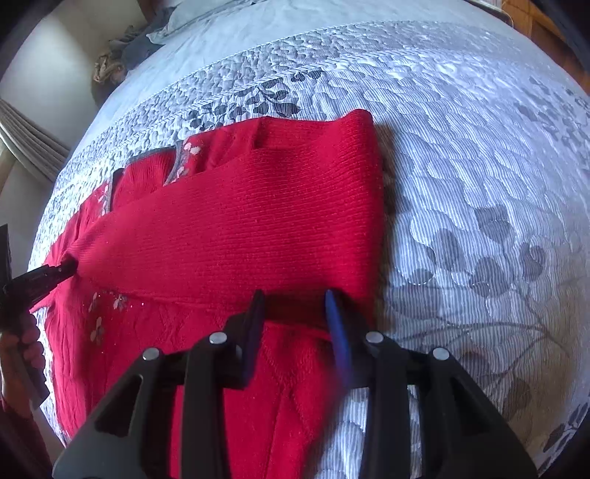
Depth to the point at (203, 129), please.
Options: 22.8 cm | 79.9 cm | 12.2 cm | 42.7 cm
22.8 cm
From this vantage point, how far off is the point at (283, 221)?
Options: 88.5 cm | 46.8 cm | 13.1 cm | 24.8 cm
13.1 cm
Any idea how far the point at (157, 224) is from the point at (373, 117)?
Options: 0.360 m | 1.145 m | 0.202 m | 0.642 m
0.202 m
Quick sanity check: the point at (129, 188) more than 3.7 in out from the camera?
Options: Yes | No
Yes
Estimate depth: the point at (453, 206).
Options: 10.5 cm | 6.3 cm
10.5 cm
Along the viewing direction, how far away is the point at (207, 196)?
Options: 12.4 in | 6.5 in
6.5 in
